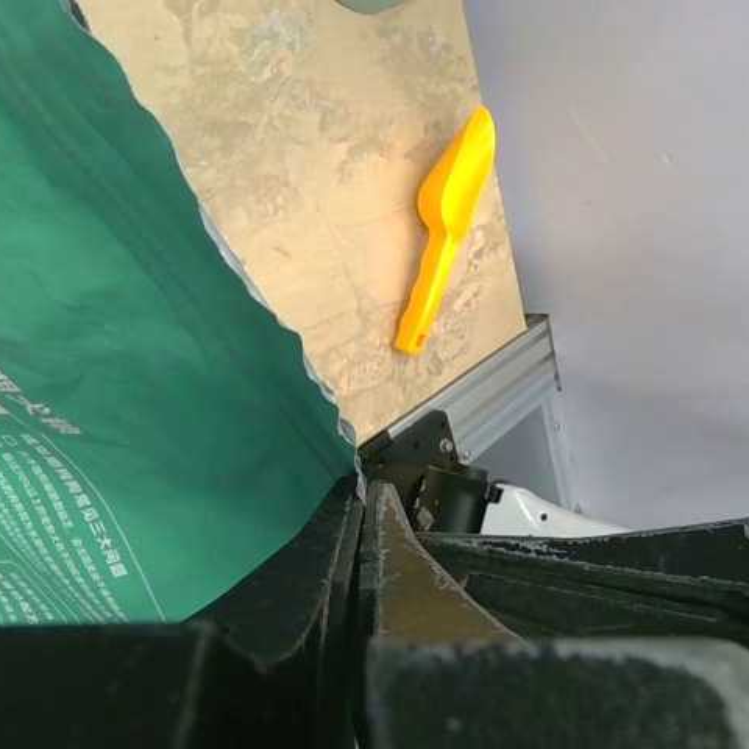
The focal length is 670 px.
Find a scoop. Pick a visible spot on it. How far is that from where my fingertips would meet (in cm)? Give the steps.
Where the fingertips would meet: pixel (365, 490), depth ≈ 14.8 cm
Scoop: pixel (453, 183), depth ≈ 59.6 cm
Ahead = object depth - fingertip depth = 59.6 - 14.8 = 44.8 cm
Right of the fingertips ≈ 5.3 cm
Down from the fingertips ≈ -19.9 cm
Distance = √(ahead² + right² + down²) = √(44.8² + 5.3² + (-19.9)²) = 49.3 cm
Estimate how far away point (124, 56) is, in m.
0.430
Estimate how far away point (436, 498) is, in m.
0.534
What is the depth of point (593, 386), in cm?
77.7
